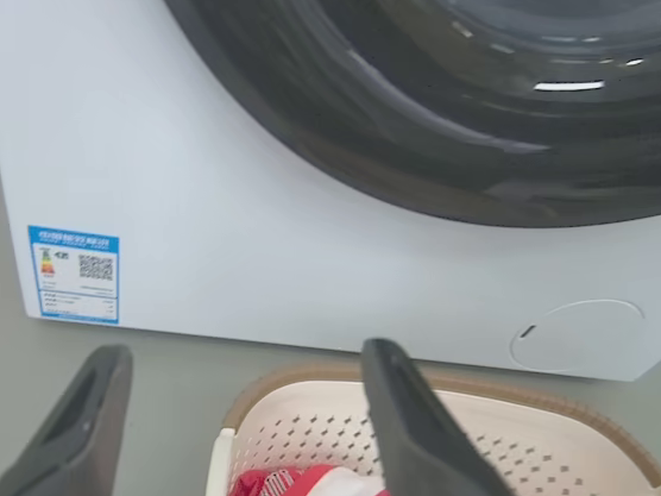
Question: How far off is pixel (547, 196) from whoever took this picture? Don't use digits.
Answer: seventeen inches

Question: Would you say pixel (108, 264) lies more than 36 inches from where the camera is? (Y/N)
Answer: N

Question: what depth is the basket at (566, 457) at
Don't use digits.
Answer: seventeen inches

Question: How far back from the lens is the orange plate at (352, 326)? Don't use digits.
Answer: not in the image

